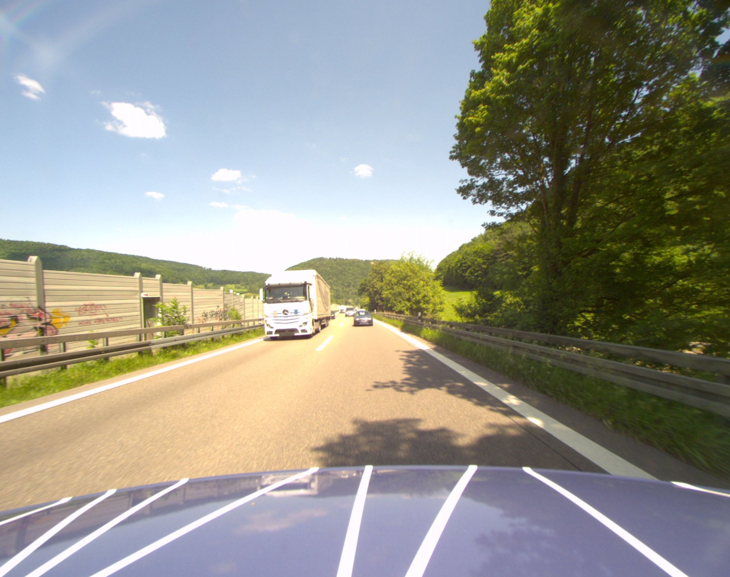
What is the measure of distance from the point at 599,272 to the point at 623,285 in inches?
74.2

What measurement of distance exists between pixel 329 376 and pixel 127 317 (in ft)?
31.6

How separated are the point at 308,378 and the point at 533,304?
11269mm

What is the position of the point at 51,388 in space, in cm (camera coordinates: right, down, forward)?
(-694, 223, 679)

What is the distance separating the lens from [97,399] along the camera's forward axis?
6394 millimetres

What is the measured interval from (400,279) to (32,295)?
4857 cm

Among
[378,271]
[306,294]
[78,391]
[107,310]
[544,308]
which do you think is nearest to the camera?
[78,391]

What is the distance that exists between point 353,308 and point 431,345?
5206cm

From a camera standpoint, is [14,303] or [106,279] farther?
[106,279]

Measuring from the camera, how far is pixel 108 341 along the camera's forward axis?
894 centimetres

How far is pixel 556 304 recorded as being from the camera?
42.6 ft

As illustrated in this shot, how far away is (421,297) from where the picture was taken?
5239 cm

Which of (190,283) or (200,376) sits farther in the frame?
(190,283)

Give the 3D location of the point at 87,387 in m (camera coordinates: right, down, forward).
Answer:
(-6.74, 2.42, 7.41)

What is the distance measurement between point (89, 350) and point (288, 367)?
19.2 feet

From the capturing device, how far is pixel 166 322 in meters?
14.5

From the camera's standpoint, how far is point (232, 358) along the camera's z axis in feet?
36.7

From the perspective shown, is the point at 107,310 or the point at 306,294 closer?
the point at 107,310

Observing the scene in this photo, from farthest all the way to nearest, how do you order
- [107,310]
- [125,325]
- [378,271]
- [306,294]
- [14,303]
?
1. [378,271]
2. [306,294]
3. [125,325]
4. [107,310]
5. [14,303]

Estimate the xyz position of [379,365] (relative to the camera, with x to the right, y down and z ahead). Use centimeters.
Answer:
(42, 224, 879)

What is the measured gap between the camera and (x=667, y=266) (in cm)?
1458

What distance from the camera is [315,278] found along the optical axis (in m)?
19.6

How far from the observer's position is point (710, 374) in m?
7.97
